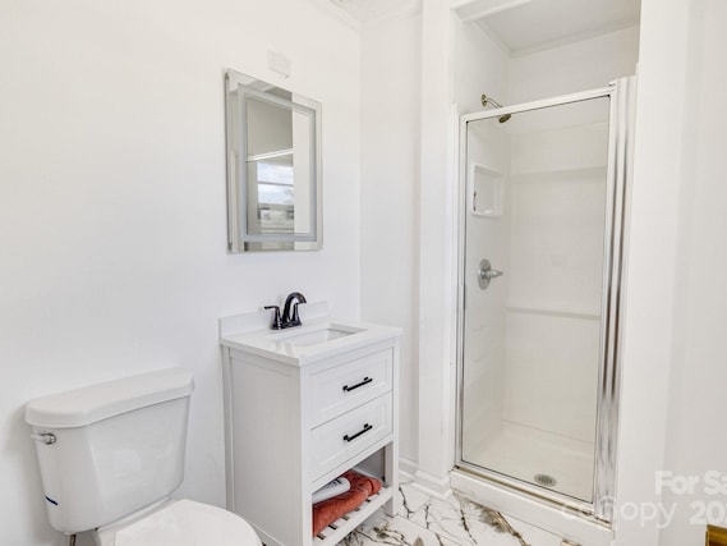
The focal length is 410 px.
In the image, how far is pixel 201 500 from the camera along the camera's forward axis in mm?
1648

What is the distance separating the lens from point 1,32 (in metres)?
1.16

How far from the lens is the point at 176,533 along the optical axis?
1.16 meters

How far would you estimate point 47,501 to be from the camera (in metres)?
1.21

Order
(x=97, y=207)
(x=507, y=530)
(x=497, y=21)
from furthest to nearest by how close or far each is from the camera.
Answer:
(x=497, y=21)
(x=507, y=530)
(x=97, y=207)

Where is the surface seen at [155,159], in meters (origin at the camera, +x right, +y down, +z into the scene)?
(-0.74, -0.40, 1.47)

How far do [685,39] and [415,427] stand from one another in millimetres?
1996

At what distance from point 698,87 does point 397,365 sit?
1.54 meters

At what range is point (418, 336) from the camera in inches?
83.7

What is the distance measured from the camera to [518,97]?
97.4 inches

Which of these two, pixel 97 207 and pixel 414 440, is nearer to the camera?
pixel 97 207

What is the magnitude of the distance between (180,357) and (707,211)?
6.45 feet

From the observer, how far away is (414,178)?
82.9 inches

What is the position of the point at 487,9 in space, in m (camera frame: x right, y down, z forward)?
(0.57, -1.21, 1.84)

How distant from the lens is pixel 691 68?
1353 millimetres

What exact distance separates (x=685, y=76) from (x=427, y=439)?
186cm

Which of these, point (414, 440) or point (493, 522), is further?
point (414, 440)

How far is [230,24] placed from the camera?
65.5 inches

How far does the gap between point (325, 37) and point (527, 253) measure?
157 cm

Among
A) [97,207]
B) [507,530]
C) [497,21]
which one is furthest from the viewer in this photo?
[497,21]

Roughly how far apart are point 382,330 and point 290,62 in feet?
4.32

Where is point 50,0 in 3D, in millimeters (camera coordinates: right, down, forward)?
(-923, -804, 1233)

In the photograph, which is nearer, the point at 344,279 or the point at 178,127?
the point at 178,127
